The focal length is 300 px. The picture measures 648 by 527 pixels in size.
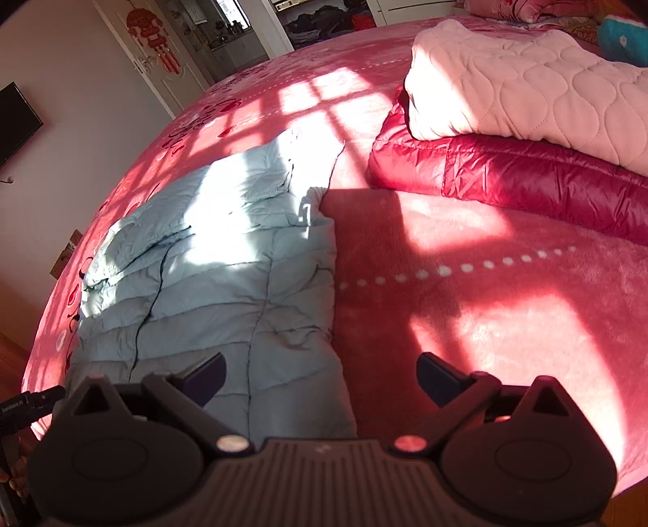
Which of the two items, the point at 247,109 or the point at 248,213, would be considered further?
the point at 247,109

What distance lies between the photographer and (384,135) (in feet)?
0.924

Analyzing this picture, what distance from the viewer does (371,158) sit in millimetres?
290

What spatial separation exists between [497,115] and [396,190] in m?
0.130

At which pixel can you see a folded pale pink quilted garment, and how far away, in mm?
[519, 85], 175 mm

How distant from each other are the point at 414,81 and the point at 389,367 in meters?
0.251

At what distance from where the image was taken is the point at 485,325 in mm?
190

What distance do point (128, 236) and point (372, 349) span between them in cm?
39.2

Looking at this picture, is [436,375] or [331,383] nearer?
[436,375]

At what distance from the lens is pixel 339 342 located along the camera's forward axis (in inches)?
8.94

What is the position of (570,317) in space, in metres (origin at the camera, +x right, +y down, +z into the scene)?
(0.176, 0.024, 0.163)

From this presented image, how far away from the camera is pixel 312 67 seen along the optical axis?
2.297ft

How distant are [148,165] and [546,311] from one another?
92.1 cm

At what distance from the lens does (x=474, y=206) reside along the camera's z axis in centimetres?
24.8

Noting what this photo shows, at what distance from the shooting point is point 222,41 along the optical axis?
12.568 feet

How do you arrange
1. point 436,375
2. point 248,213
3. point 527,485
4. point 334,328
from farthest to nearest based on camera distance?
1. point 248,213
2. point 334,328
3. point 436,375
4. point 527,485

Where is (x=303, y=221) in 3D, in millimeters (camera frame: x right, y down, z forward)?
(-20, -57, 274)

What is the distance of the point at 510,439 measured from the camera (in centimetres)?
5.1
